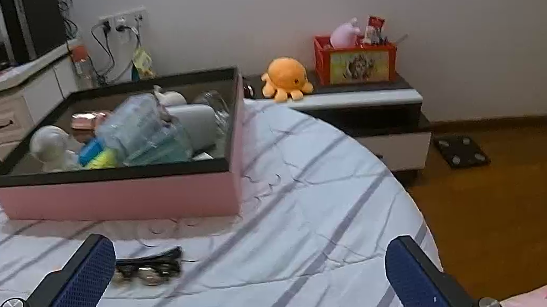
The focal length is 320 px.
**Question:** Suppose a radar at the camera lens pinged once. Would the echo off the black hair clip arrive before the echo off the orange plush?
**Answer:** yes

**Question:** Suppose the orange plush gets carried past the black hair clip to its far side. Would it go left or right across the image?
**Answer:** left

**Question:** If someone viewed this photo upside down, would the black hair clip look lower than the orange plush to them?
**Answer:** no

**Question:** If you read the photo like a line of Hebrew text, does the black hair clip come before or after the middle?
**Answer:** after

